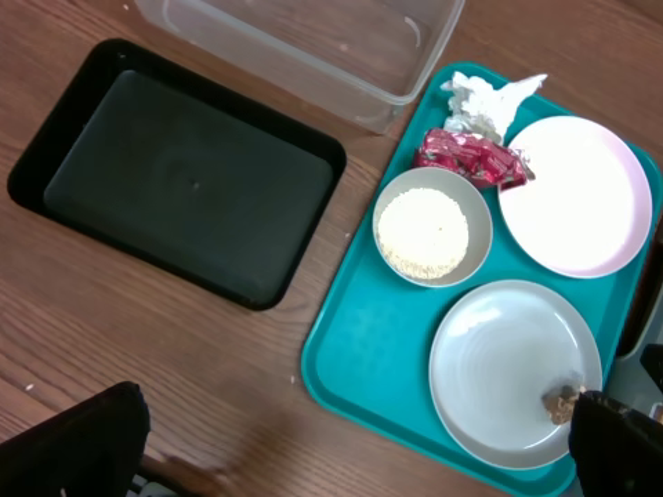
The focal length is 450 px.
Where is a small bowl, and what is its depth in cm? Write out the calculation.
Location: (434, 178)
Edge pixels: (433, 167), (433, 286)
Size in pixels = 286 − 167 = 119 px
True size ≈ 12.0 cm
Depth = focal length × true size ÷ size in pixels = 450 × 12.0 ÷ 119 = 45.4 cm
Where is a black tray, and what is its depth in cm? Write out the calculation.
Location: (163, 164)
Edge pixels: (51, 112), (311, 235)
Size in pixels = √((311 − 51)² + (235 − 112)²) = 288 px
True size ≈ 27.3 cm
Depth = focal length × true size ÷ size in pixels = 450 × 27.3 ÷ 288 = 42.7 cm
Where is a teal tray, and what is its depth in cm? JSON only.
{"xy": [369, 340], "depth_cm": 45.5}
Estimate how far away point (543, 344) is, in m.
0.48
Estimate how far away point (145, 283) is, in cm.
43.7
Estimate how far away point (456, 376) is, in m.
0.46
